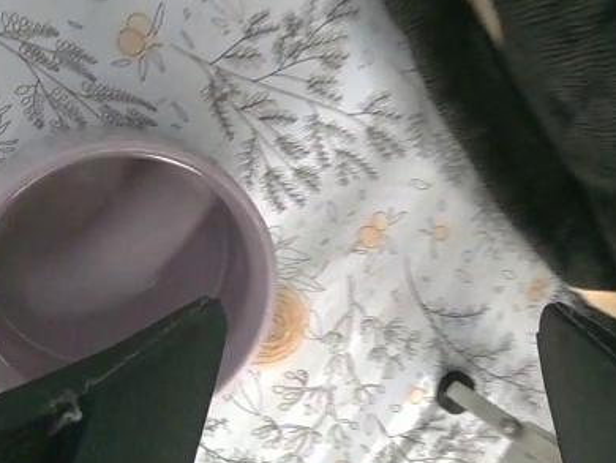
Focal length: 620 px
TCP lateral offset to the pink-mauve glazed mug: left: 0.114 metres
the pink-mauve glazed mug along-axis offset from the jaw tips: 0.084 metres
